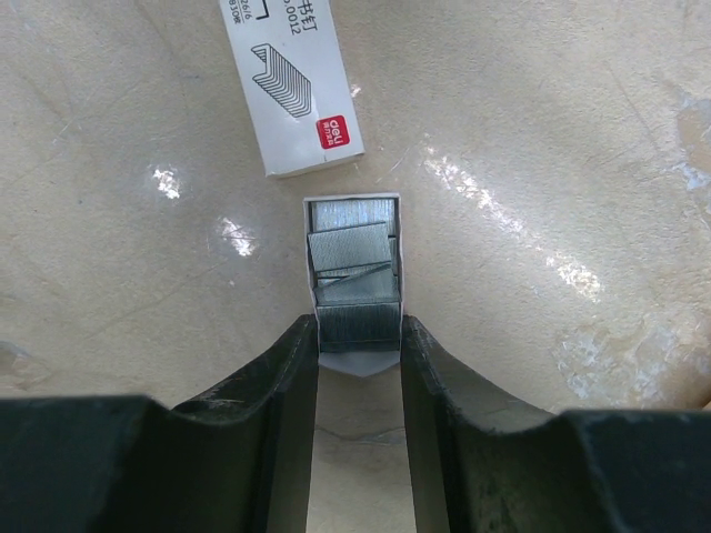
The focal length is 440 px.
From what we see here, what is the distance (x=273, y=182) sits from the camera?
14.6cm

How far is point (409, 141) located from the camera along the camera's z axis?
0.143 m

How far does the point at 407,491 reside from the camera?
16.3cm

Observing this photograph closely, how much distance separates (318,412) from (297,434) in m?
0.076

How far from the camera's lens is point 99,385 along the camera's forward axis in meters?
0.159

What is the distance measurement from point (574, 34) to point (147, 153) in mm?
144

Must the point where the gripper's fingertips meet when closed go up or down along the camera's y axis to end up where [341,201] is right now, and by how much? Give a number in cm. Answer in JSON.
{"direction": "up", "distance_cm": 4.1}

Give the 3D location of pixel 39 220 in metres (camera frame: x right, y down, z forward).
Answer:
(-0.113, -0.018, 0.150)

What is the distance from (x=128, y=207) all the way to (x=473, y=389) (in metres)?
0.128

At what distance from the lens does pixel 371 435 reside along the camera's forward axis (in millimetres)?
159

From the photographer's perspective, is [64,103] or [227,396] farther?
[64,103]

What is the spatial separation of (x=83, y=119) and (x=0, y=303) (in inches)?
2.88

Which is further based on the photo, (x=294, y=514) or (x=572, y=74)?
(x=572, y=74)

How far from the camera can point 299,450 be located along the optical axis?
0.089 m

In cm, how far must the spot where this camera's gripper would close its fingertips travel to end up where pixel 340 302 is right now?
1.7

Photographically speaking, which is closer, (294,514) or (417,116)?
(294,514)

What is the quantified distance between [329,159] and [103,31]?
8.7cm

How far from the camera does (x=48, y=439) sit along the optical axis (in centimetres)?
3.2

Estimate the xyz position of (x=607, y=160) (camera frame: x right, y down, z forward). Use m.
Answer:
(0.079, -0.037, 0.142)

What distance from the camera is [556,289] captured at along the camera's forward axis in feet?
0.489

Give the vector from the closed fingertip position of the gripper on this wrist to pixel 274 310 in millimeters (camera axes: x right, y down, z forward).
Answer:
(-30, -5, 3)

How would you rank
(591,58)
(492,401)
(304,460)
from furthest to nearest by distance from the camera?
(591,58) → (304,460) → (492,401)

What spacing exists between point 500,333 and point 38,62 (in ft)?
0.586

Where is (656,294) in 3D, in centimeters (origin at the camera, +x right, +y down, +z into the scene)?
(10.0, 0.7, 14.8)

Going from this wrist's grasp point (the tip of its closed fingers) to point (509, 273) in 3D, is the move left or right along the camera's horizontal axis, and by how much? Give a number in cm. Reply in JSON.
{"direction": "right", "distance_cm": 5.1}

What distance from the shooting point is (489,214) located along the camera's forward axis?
0.146 metres

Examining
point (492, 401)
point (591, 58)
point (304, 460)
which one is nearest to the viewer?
point (492, 401)
